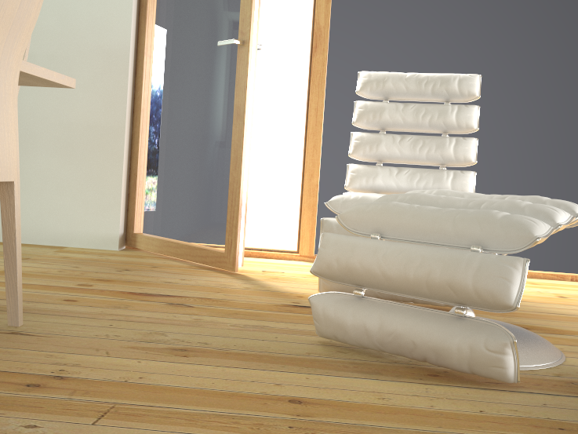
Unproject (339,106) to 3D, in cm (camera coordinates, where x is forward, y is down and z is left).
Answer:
(364, -58, -26)

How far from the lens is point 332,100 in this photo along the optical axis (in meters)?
3.64

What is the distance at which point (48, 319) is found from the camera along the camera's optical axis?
1.95m

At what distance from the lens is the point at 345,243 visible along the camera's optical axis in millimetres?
1834

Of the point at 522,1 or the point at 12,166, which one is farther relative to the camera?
the point at 522,1

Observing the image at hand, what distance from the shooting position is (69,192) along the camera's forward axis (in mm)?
3570

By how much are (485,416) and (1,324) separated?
1.25 metres

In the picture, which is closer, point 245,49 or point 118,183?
point 245,49

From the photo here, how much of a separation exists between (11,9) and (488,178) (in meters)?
2.63

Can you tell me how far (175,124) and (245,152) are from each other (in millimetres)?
568

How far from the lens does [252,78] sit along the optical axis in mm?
3000

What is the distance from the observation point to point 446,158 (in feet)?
10.2

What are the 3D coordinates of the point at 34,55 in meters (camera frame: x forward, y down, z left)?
(3.53, -0.84, 1.32)

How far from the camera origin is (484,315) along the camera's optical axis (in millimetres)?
2493

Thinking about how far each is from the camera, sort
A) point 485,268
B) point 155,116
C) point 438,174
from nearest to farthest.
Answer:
point 485,268, point 438,174, point 155,116

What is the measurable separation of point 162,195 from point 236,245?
2.13ft

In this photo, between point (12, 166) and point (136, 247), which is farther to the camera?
point (136, 247)

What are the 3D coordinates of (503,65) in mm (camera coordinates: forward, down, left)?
(3596, -779, -1104)

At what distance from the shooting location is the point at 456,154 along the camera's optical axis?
10.1 ft

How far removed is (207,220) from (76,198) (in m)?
0.83

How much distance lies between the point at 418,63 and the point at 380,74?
435 millimetres

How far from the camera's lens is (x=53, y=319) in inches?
76.9

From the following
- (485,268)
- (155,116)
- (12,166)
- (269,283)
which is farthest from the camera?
(155,116)
